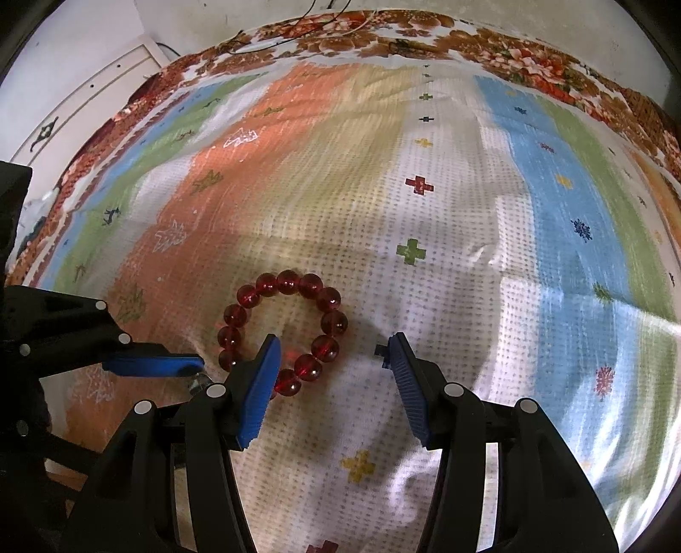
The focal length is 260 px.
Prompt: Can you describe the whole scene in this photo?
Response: A ring of dark red beads lies on a cloth with colourful stripes and small cross and star-like motifs. Black gripper fingers with blue tips reach in from the bottom and left. Behind the striped cloth, a brown and red floral fabric shows along the far edge, near a pale wall.

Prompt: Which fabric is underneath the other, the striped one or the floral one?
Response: The floral one

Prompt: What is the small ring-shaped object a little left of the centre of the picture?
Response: It is a bracelet of dark red beads.

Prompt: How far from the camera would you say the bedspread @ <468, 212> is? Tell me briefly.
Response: Roughly 0.152 m.

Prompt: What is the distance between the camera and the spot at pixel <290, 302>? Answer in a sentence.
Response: It's about 0.143 m away.

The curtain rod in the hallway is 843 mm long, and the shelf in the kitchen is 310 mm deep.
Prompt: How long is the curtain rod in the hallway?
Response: 843 mm

